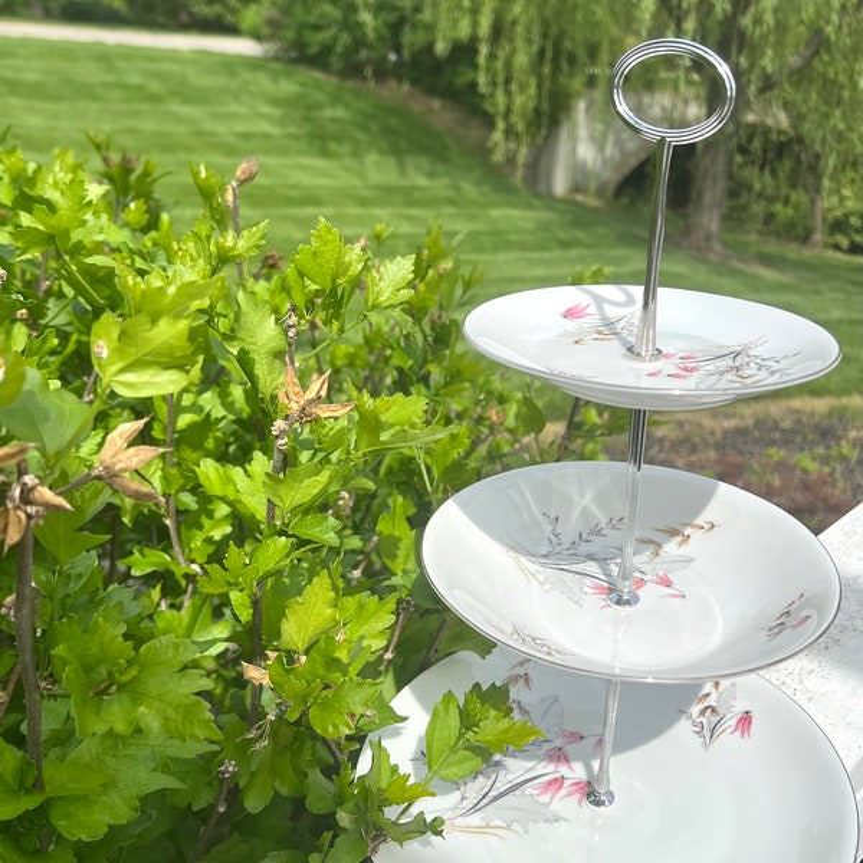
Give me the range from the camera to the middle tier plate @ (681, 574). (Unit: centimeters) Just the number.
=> 71.8
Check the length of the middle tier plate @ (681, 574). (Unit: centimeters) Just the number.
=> 18.7
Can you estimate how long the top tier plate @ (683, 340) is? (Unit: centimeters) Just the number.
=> 16.4
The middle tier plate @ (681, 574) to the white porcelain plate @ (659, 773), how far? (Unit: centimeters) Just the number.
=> 9.9
